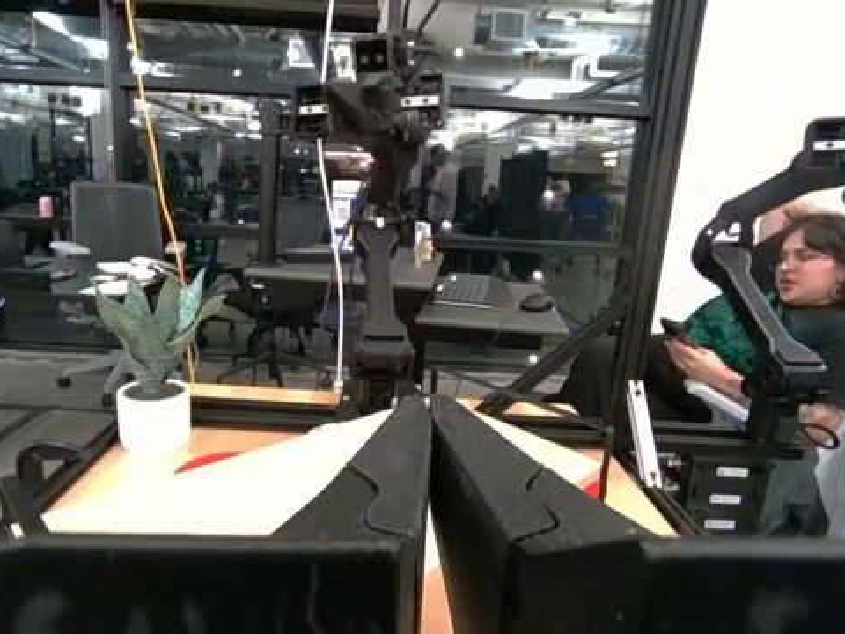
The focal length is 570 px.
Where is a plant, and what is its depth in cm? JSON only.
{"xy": [154, 333], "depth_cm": 78.8}
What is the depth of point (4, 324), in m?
4.054
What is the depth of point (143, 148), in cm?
352.6
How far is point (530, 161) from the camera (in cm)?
349.7
